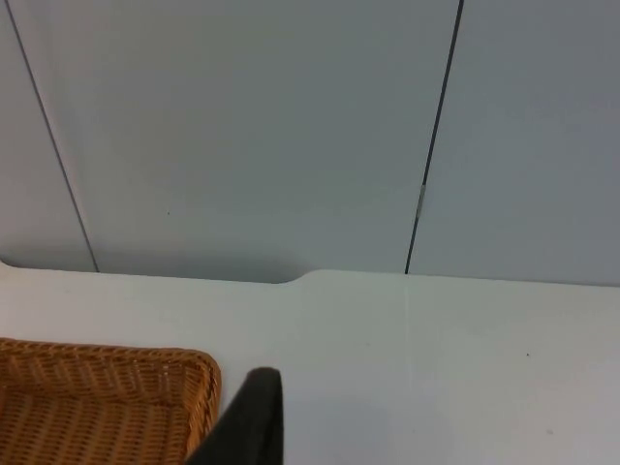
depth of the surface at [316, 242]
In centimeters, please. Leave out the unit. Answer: 72.5
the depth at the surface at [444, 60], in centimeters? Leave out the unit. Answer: 53.5
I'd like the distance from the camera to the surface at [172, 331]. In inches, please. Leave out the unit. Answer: 26.9
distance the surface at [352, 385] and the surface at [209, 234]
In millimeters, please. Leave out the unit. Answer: 254
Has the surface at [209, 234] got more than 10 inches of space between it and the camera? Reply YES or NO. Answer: YES
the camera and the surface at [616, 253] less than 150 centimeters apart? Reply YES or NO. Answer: YES
